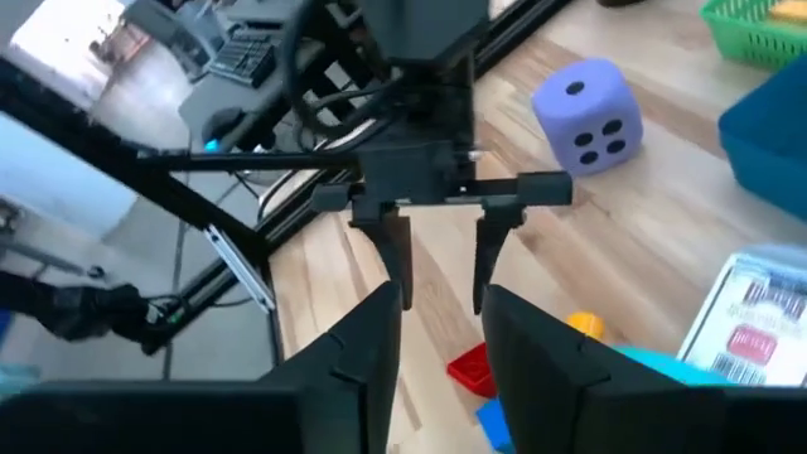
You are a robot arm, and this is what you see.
> Relative to the gripper in the camera image, which side does the purple die seen at 584,101 leave unoccupied, left or right?
left
> To centre the blue bin seen at 763,125 in the photo, should the blue bin seen at 763,125 be slid right or left, as seen from the camera?
left
> Relative to the purple die seen at 584,101, is steering to the left a move away from or toward it?
away from
> If every pixel's y were replaced by height minus y, which side would the blue bin seen at 763,125 land on, left or right?
right
